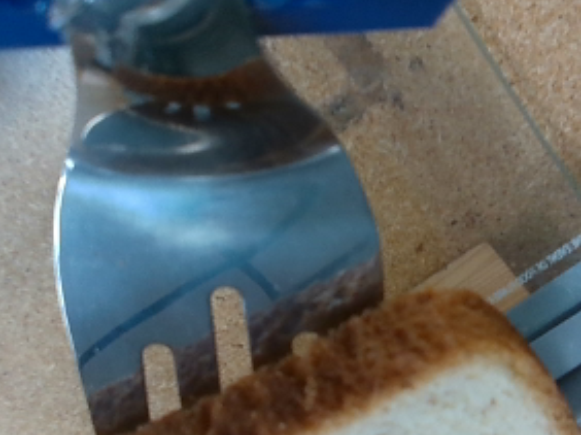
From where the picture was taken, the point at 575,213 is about 226 mm away.
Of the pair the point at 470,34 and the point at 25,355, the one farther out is the point at 25,355.
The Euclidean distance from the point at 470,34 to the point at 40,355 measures 188 mm.
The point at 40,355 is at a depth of 236 mm.
